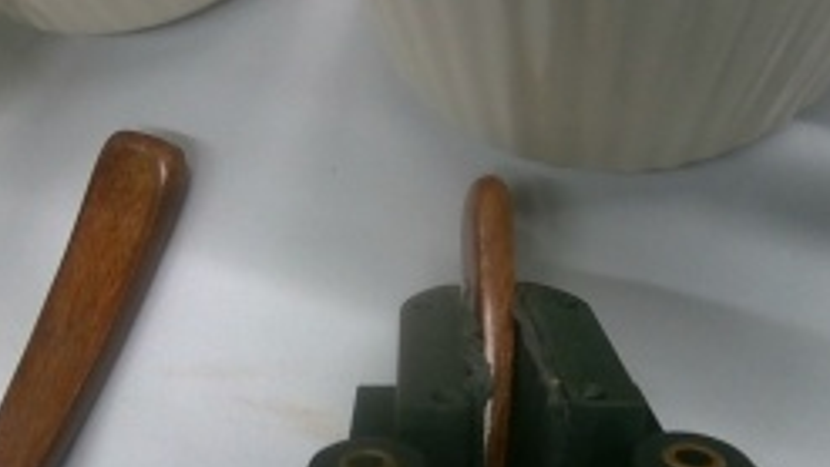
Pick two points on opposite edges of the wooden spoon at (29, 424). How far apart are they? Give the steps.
Physical size ≈ 1.2 cm
Edges: (0, 411), (68, 441)
Size in the image = √((68 − 0)² + (441 − 411)²) = 74 px
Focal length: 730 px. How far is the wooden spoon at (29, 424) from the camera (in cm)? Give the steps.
Distance from the camera = focal length × physical size / size in the image = 730 × 1.2 / 74 = 11.8 cm
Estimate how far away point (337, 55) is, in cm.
13.0
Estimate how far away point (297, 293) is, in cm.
12.1
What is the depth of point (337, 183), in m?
0.12
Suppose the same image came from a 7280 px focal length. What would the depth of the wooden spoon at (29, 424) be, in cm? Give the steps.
Distance from the camera = focal length × physical size / size in the image = 7280 × 1.2 / 74 = 118.1 cm
